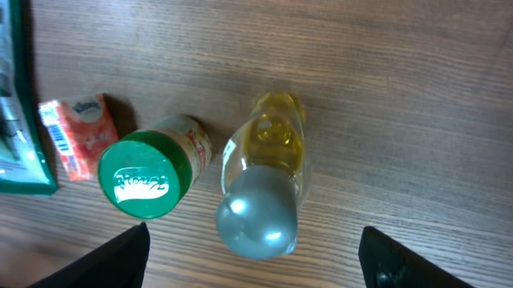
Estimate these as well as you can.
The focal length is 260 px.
Q1. how far is the tissue packet from the camera along each axis (x right, y down, z forward)? give three numbers in metres.
A1. [-0.153, -0.010, 0.228]

Q2. What is the camera-relative position of the jar, in metres, with the axes x right, y down, z forward?
A2. [-0.076, 0.024, 0.187]

Q3. In the camera frame (x right, y down, z forward), what are the coordinates of the bottle if the origin is placed at the point where the gripper's fingertips meet? Use metres.
A3. [0.004, -0.019, 0.004]

